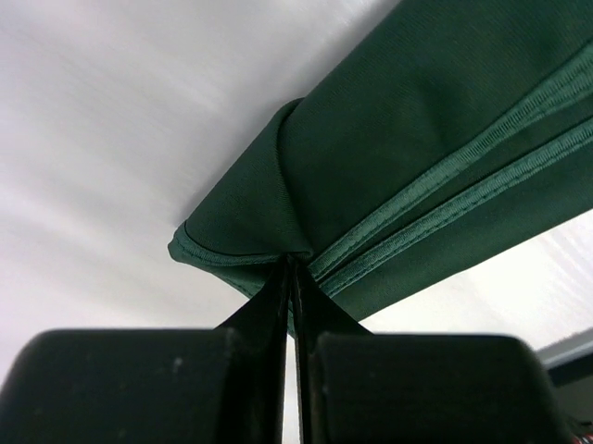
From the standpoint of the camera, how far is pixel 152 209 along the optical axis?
13.9 centimetres

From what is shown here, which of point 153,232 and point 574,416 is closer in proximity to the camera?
point 153,232

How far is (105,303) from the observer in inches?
7.00

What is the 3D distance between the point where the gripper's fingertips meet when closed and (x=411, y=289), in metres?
0.053

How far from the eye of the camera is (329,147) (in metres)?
0.117

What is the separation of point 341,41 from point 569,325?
17.5 centimetres

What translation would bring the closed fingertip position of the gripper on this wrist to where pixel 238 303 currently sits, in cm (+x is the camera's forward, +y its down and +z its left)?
(2.4, 2.0, 2.5)

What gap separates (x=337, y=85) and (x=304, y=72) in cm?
1.0

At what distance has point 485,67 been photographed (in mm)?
102

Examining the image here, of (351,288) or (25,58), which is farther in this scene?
(351,288)

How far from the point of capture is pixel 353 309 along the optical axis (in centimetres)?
16.1

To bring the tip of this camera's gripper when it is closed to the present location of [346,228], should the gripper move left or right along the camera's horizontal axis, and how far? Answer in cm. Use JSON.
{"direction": "right", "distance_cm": 2.2}

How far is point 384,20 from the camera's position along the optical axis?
96 millimetres

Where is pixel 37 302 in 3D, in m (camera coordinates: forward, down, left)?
(0.179, 0.039, 0.129)

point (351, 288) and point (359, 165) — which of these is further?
point (351, 288)

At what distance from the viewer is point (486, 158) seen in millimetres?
119

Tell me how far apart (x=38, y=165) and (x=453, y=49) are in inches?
5.56

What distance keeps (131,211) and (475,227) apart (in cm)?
13.1

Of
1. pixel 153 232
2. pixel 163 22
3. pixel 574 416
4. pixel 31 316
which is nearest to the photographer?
pixel 163 22

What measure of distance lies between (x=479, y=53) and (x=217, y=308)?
147mm

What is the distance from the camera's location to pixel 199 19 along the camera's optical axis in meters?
0.098

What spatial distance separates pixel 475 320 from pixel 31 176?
200 mm

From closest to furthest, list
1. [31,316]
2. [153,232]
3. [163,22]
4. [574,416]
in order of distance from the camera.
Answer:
[163,22] < [153,232] < [31,316] < [574,416]

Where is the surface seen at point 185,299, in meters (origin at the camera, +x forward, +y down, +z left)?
(0.173, 0.036, 0.053)

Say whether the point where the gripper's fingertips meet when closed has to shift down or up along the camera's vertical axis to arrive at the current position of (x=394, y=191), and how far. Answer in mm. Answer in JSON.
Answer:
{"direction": "up", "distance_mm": 29}

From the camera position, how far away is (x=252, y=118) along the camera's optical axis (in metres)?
0.115

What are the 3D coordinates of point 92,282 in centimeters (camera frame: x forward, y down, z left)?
(16.8, 2.7, 9.6)
